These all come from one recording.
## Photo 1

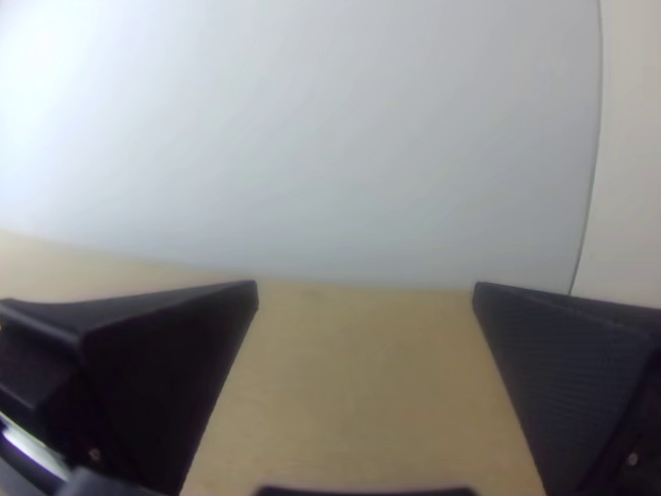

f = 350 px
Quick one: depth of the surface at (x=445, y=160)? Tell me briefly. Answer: It's roughly 63.3 cm from the lens.
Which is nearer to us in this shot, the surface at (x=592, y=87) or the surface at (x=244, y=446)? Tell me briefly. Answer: The surface at (x=244, y=446) is the nearer one.
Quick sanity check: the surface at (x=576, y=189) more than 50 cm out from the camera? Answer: yes
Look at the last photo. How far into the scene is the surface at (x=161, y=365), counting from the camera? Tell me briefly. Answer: Maybe 6.4 cm.
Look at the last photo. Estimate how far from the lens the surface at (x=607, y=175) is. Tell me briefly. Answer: I'd estimate 62.3 cm.
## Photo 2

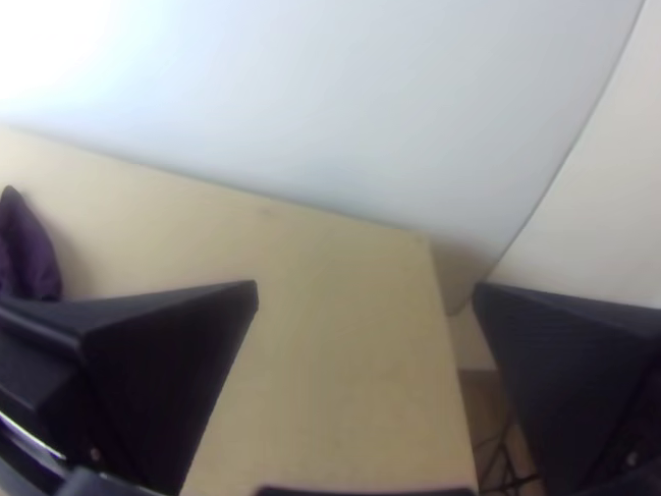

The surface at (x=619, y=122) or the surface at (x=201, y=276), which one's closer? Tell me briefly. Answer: Pretty sure it's the surface at (x=201, y=276).
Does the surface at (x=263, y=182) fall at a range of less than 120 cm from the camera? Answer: yes
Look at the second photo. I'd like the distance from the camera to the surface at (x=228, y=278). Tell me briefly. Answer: Depth: 47.9 cm.
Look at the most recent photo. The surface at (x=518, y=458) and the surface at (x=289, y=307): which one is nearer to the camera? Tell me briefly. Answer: Going with the surface at (x=289, y=307).
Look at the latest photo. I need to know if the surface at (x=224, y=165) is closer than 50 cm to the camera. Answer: no
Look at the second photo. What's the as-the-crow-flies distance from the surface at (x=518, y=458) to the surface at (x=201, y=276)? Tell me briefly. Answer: My estimate is 158.9 cm.
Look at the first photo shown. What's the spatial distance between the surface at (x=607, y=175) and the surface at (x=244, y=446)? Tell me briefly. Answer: Approximately 87.5 cm.
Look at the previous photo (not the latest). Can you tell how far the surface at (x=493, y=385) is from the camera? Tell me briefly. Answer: It's roughly 34.5 cm from the lens.
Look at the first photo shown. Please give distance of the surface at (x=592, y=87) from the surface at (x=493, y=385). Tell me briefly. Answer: That's roughly 70.3 cm.
